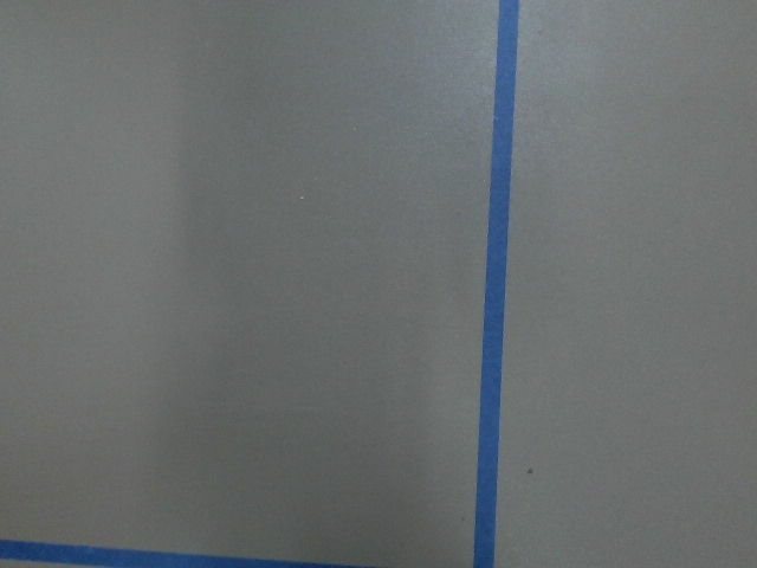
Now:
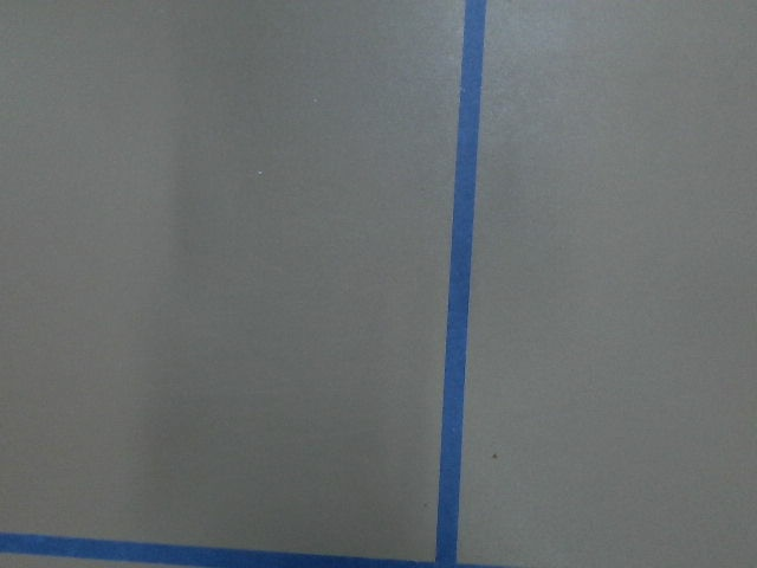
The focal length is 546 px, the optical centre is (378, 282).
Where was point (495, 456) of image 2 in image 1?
[530, 471]
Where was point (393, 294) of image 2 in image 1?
[430, 314]
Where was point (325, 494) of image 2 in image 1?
[366, 507]
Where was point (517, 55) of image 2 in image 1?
[549, 84]
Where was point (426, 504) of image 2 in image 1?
[463, 518]
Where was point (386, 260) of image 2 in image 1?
[423, 282]
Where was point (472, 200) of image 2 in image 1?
[506, 224]
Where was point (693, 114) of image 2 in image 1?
[720, 140]
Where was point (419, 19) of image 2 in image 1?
[454, 50]
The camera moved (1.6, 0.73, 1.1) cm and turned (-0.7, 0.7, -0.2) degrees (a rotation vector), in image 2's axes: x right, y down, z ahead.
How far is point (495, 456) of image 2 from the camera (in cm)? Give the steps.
In image 1: (530, 471)
Lens distortion: small
Without the rotation = (530, 471) rotated by (0.7, -0.7, 0.2) degrees = (522, 463)
Shift in x = 522 - 495 = 27 px
Pixels from centre = 522 - 378 = 144 px
Depth = (focal length * move right - pixels from centre * move ahead) / shift = (546 * 1.6 - 144 * 1.1) / 27 = (873.6 - 158.4) / 27 = 715.2 / 27 = 26.5 cm
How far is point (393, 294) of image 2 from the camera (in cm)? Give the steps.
In image 1: (430, 314)
Lens distortion: small
Without the rotation = (430, 314) rotated by (0.7, -0.7, 0.2) degrees = (423, 307)
Shift in x = 423 - 393 = 30 px
Pixels from centre = 423 - 378 = 45 px
Depth = (focal length * move right - pixels from centre * move ahead) / shift = (546 * 1.6 - 45 * 1.1) / 30 = (873.6 - 49.5) / 30 = 824.1 / 30 = 27.5 cm
